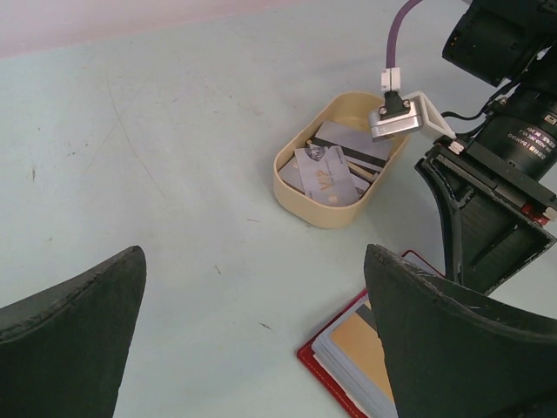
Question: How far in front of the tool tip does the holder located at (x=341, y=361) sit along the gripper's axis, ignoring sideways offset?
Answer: 0.5 in

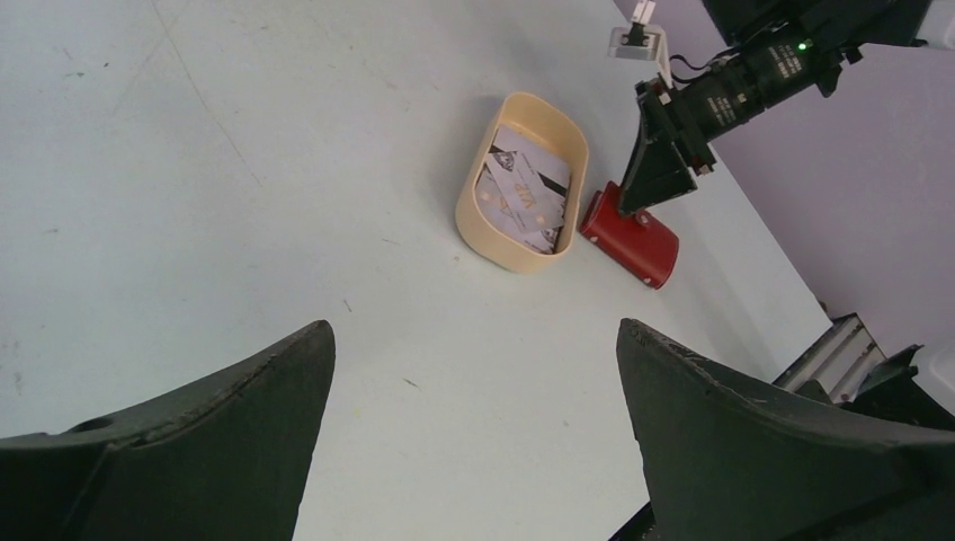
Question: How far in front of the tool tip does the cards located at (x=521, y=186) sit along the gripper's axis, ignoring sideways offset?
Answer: 10.3 in

